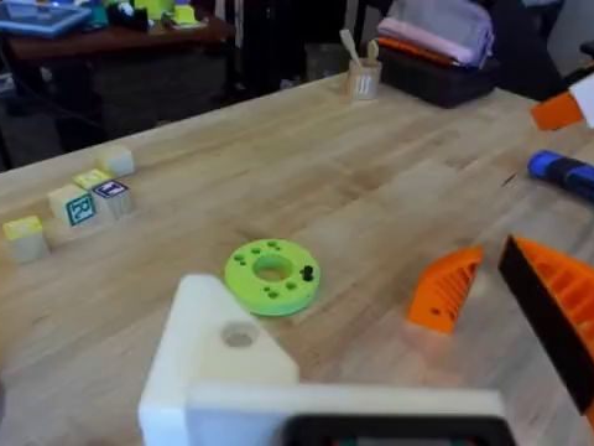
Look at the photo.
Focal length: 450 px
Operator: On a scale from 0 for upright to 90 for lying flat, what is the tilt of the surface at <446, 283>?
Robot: 1°.
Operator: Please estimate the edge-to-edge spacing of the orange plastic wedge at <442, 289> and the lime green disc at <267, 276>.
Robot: 82 millimeters.
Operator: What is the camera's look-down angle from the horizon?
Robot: 37°.
